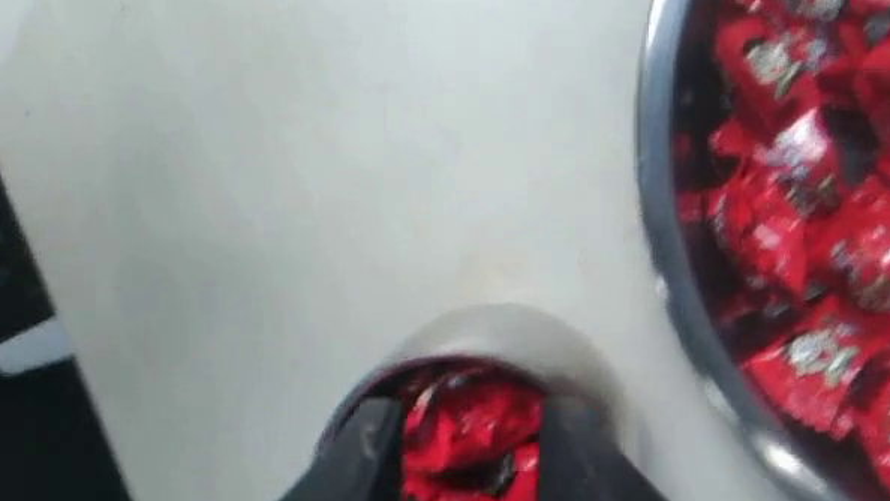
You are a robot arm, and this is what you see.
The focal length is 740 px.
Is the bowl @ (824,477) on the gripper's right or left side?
right
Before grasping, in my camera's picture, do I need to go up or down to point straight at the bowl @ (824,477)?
down
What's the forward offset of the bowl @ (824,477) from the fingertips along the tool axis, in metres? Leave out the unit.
0.040
